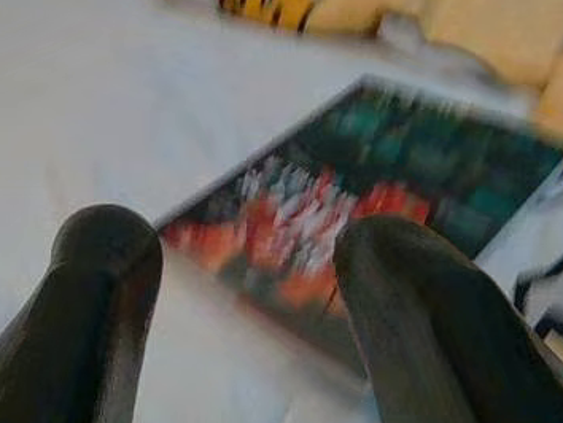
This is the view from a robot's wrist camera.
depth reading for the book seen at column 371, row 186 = 36.5 cm
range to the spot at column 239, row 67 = 51.1 cm
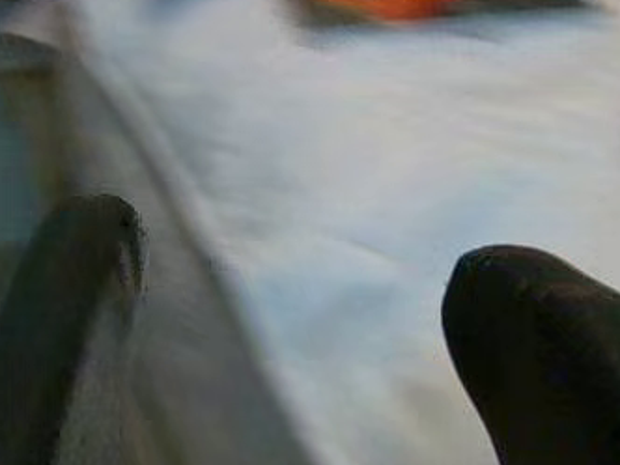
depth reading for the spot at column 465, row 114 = 39.3 cm
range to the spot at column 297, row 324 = 30.8 cm
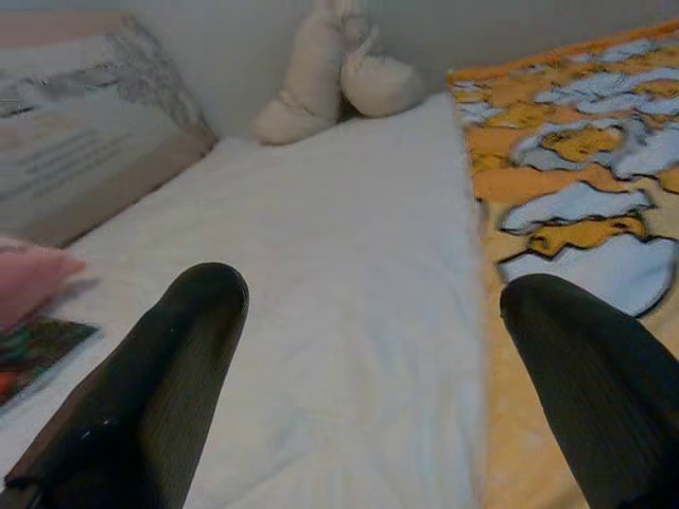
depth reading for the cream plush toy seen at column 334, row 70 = 108.7 cm
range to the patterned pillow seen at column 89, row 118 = 97.3 cm
